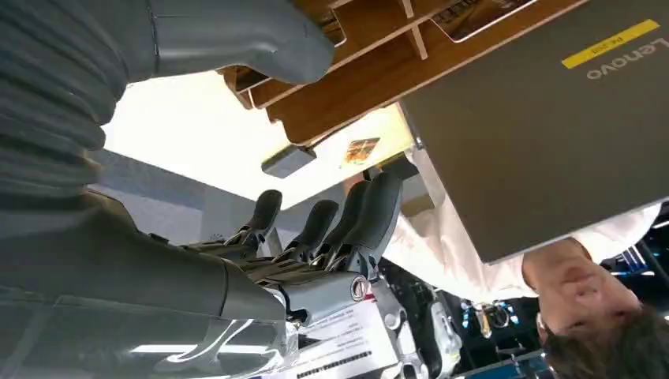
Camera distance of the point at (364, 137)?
54.8 cm
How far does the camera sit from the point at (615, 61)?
28.8 cm
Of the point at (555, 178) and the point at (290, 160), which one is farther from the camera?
The point at (290, 160)
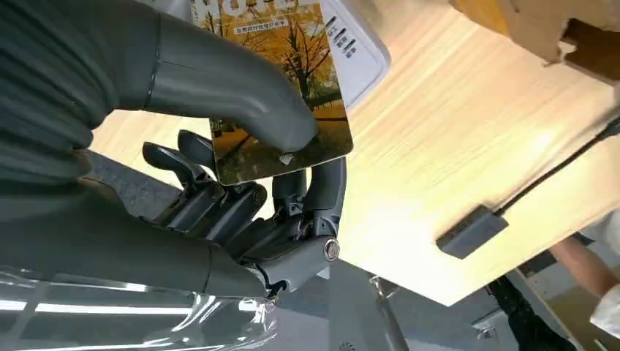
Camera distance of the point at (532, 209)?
37.5 cm
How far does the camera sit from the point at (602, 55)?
11.0 cm
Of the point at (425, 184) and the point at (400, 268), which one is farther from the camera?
The point at (400, 268)
